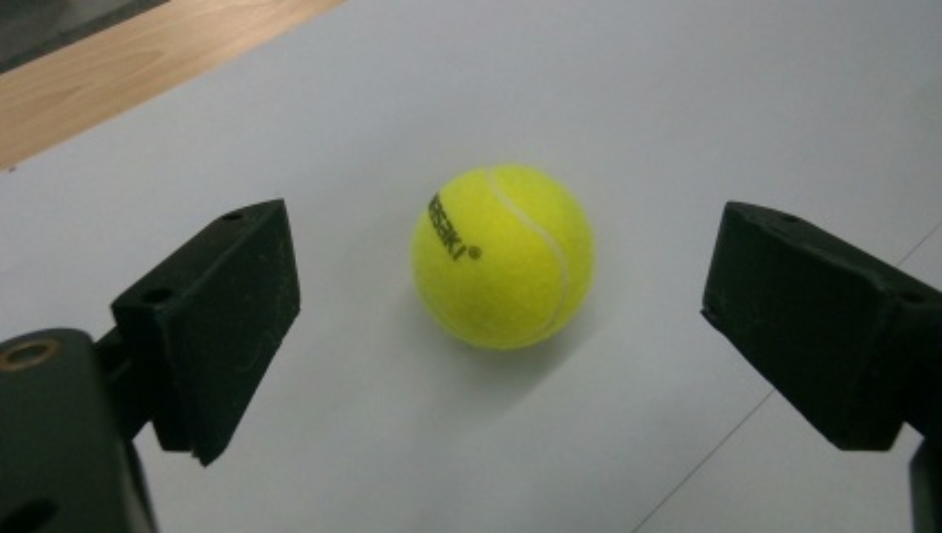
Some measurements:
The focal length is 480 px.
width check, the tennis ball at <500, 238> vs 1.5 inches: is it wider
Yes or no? Yes
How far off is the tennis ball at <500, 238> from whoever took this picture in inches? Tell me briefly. The depth is 5.8 inches.
